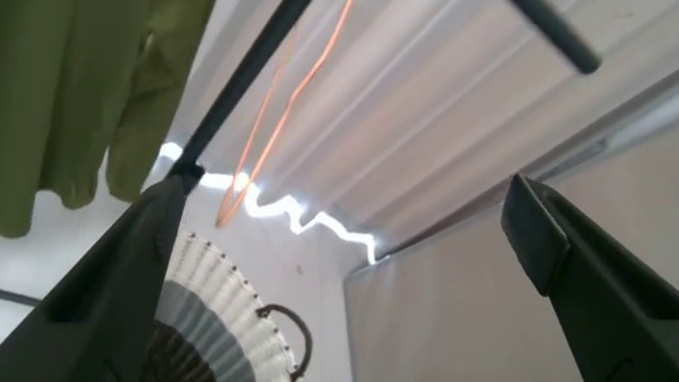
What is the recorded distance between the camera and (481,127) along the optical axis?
135.8 cm

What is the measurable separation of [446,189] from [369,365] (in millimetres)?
664

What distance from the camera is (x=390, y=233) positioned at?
1.773 metres

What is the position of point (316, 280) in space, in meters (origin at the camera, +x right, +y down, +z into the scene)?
(-0.087, 0.328, 1.579)

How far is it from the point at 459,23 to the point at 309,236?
0.931m

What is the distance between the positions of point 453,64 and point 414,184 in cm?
48.5

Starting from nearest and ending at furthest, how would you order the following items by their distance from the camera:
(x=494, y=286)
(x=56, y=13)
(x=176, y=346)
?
(x=56, y=13) < (x=176, y=346) < (x=494, y=286)

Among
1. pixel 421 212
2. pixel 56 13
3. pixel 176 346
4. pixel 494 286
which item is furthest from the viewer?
pixel 421 212

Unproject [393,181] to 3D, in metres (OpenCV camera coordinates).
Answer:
(0.187, -0.032, 1.530)

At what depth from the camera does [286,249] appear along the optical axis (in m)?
1.564

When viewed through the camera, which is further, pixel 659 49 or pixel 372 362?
pixel 372 362

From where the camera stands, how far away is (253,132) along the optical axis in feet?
4.316

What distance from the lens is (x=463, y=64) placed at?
1180 mm

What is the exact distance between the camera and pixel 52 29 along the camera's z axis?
1.308ft

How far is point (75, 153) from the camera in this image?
1.908ft

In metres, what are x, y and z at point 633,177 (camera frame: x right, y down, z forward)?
(0.737, -0.033, 1.120)

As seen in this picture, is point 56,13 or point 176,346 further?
point 176,346

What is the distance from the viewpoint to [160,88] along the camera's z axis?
57.7cm

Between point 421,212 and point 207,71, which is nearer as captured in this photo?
point 207,71

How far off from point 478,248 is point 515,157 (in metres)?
0.344

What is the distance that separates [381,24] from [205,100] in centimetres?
52.9

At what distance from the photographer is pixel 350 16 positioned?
3.506ft

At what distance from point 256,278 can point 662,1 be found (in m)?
1.316
